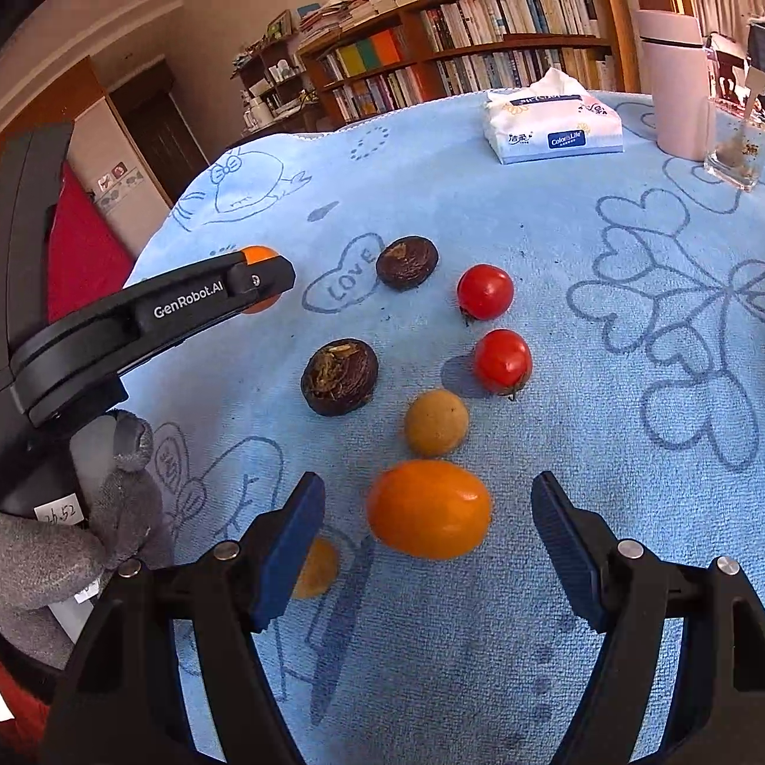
1. Compare the true physical dimensions of the tan fruit near x=436, y=418 and the dark fruit near x=339, y=378. Which is smaller? Return JSON.
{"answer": "tan fruit"}
2. Down or up in the picture: which way must the dark fruit near x=339, y=378 go to end up at the orange near x=427, y=508? Return JSON.
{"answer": "down"}
3. When the dark fruit near x=339, y=378 is moved over to the orange near x=427, y=508, does it end up farther from the camera or closer to it? Return JSON.
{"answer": "closer"}
